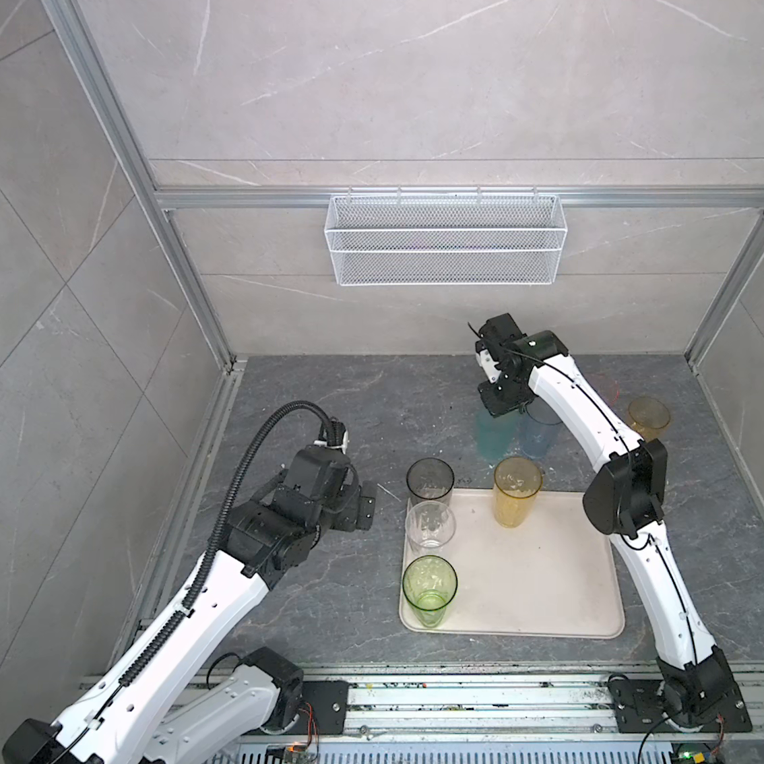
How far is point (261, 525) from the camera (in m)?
0.506
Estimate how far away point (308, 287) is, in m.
1.114
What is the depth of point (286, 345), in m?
1.248
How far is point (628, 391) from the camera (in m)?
1.178
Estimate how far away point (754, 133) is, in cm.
87.4
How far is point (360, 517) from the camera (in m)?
0.697
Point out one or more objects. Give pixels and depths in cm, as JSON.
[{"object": "tall green tumbler glass", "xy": [430, 589], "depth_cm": 84.6}, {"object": "dark grey tumbler glass", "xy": [428, 480], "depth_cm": 85.8}, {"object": "clear tumbler glass", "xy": [431, 524], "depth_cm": 87.0}, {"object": "white wire mesh basket", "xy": [433, 250], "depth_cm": 95.8}]
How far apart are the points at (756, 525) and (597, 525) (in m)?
0.479
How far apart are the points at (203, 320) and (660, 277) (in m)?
1.048
